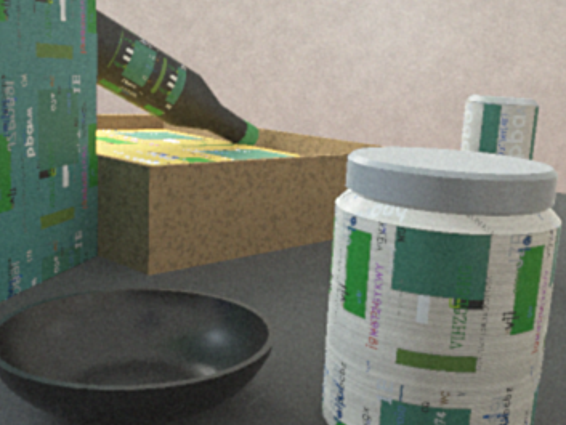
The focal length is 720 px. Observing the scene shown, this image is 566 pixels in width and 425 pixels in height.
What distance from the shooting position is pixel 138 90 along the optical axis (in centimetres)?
69.2

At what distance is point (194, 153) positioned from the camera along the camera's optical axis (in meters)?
0.696

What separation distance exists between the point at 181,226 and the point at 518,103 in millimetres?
253

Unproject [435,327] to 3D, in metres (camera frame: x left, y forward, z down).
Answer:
(-0.053, 0.245, 0.040)

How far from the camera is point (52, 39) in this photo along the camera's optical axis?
0.457 m

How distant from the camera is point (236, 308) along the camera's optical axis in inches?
13.75

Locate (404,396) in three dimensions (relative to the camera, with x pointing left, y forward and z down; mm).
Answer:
(-44, 253, 66)

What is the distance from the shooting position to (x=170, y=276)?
1.631 ft

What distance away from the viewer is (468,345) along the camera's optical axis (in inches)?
9.67

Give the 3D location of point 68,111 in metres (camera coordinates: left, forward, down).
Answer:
(0.140, 0.483, -0.066)

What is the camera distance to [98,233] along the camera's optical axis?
0.538 metres

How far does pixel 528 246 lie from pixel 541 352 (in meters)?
0.049

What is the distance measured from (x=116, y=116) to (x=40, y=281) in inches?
18.72

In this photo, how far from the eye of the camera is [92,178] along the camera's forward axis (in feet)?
1.710

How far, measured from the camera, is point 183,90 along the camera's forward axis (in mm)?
713
